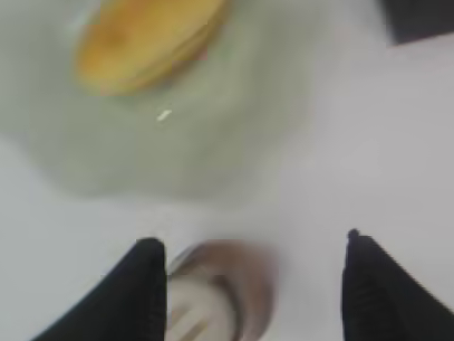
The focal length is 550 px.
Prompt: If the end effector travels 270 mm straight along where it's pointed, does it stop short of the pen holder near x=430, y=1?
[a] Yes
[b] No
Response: [b] No

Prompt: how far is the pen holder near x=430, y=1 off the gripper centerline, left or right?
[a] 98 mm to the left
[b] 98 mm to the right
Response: [b] 98 mm to the right

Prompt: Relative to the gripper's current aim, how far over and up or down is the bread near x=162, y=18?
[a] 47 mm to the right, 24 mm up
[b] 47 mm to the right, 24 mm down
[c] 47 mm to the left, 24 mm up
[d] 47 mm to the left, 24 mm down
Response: [c] 47 mm to the left, 24 mm up

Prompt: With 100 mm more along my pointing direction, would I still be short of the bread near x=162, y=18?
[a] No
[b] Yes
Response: [b] Yes

